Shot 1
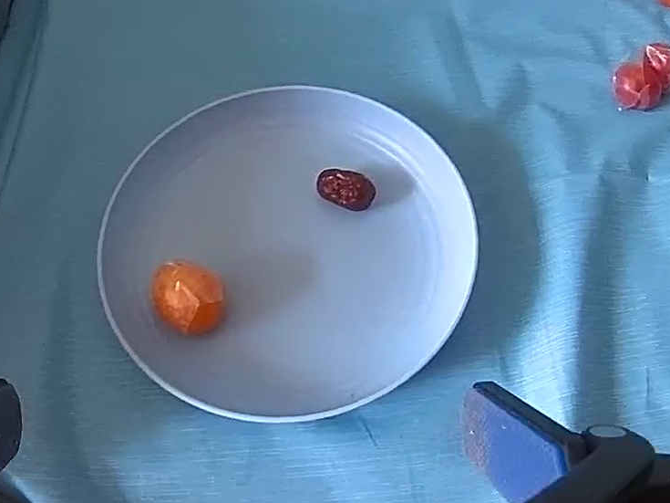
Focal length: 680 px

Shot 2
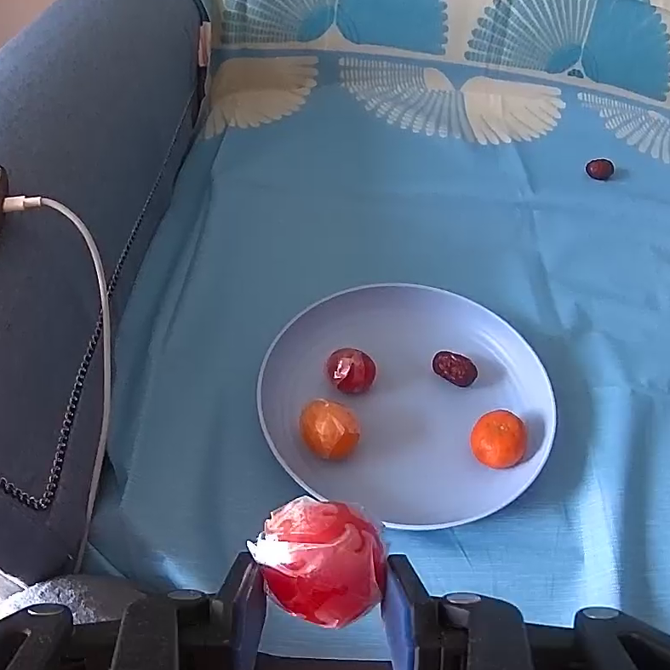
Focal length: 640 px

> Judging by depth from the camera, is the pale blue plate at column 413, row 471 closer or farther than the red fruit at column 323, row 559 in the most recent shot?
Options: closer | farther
farther
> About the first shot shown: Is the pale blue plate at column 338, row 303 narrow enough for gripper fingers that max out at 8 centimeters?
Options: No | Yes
No
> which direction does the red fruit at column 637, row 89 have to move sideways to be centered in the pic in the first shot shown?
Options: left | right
left
